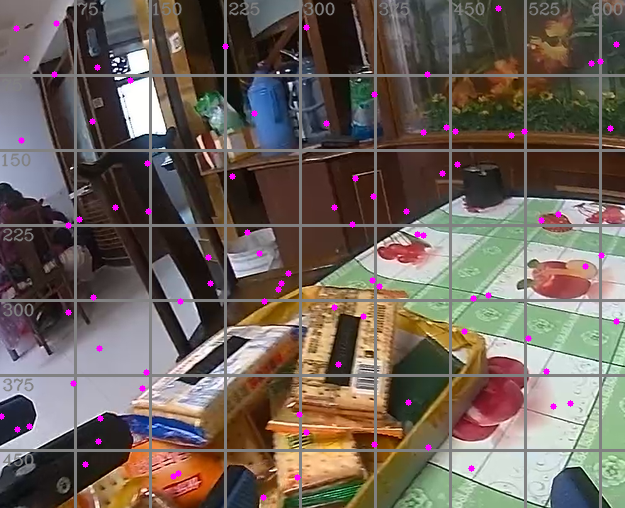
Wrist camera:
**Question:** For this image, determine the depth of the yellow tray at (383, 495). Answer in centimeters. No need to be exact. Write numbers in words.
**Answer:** twenty centimetres

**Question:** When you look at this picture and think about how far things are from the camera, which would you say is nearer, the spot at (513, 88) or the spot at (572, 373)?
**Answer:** the spot at (572, 373)

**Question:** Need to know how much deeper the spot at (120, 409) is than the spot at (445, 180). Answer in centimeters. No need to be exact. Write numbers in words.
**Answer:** thirty-nine centimetres

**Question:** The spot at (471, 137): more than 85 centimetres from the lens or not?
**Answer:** yes

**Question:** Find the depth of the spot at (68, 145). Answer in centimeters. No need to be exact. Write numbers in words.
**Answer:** four hundred nine centimetres

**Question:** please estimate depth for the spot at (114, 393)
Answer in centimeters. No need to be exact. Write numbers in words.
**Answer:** one hundred ninety-four centimetres

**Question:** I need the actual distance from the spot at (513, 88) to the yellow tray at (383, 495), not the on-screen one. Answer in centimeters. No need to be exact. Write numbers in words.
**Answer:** one hundred twenty-eight centimetres

